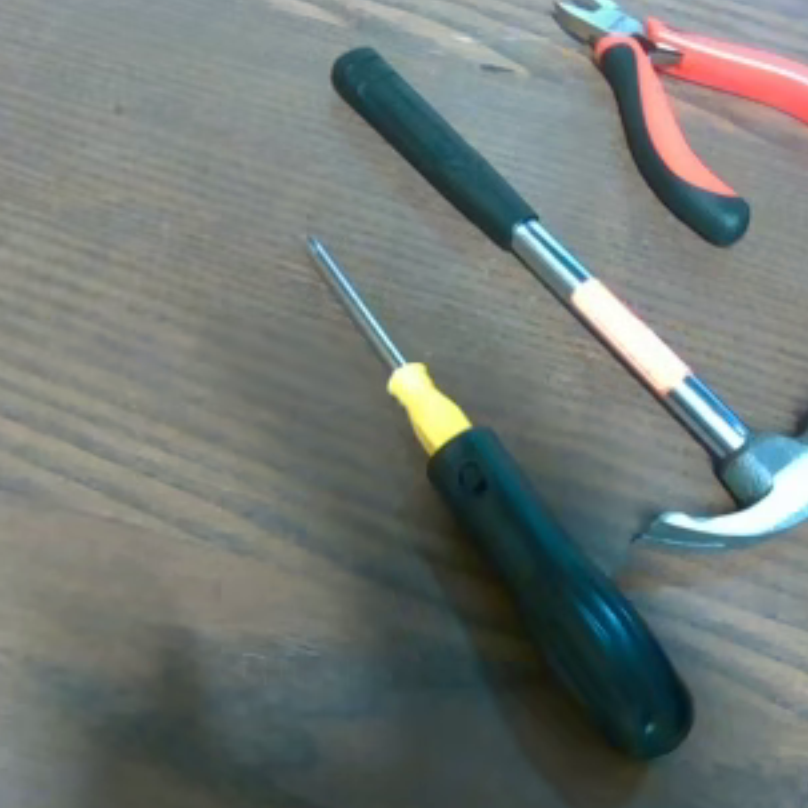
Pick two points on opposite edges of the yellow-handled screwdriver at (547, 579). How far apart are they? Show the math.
True size ≈ 13.1 cm
Edge pixels: (337, 298), (673, 746)
Apparent size = √((673 - 337)² + (746 - 298)²) = 560 px
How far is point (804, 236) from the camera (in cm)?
25.2
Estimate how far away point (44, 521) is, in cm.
18.8
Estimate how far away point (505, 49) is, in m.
0.277
